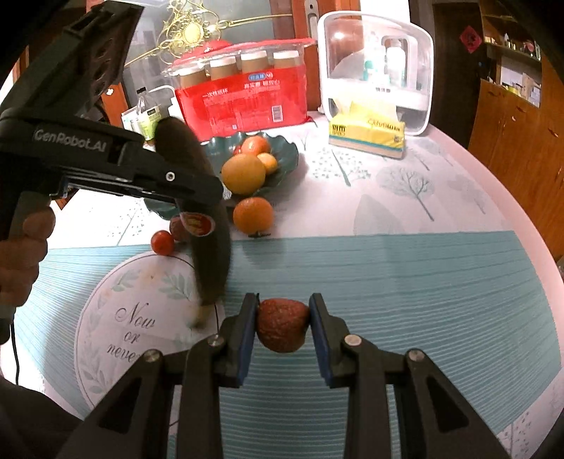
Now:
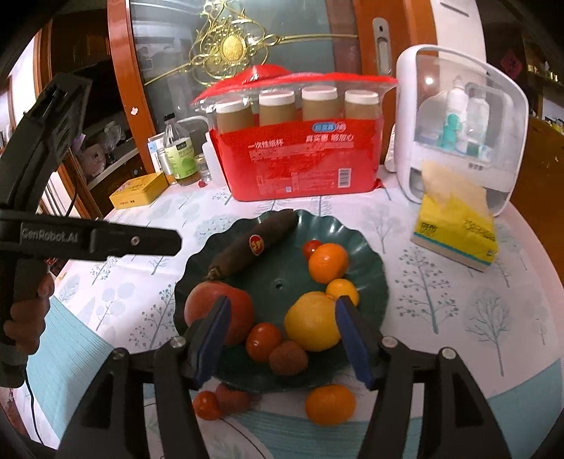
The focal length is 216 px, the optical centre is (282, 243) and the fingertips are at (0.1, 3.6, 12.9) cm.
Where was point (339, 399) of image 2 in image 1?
[258, 203]
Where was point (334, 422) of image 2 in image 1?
[257, 229]
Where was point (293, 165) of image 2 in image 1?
[236, 106]
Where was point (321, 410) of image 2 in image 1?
[244, 215]
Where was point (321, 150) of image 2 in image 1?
[256, 93]
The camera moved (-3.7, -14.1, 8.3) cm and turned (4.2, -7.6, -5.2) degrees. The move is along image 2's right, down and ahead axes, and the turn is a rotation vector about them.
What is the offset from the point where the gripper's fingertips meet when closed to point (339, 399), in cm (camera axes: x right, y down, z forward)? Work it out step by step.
Same point in image 1: (258, 203)
Lens distortion: too large to triangulate
Depth: about 12.5 cm
Right of the camera: about 4.2 cm
Down from the camera: about 11.6 cm
From the fingertips = (right, down, depth) - fingertips = (4.2, 11.6, 12.5) - (0.1, 3.6, 12.9) = (4.1, 8.0, -0.4) cm
If I closed now, would that point be between the fingertips? no
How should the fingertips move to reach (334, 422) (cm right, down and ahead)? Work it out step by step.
Same point in image 1: (257, 229)
Lens distortion: too large to triangulate
Depth: about 11.5 cm
Right of the camera: about 3.8 cm
Down from the camera: about 13.3 cm
From the fingertips = (right, down, depth) - fingertips = (3.8, 13.3, 11.5) - (0.1, 3.6, 12.9) = (3.7, 9.7, -1.4) cm
If I closed now, would that point be between the fingertips? no
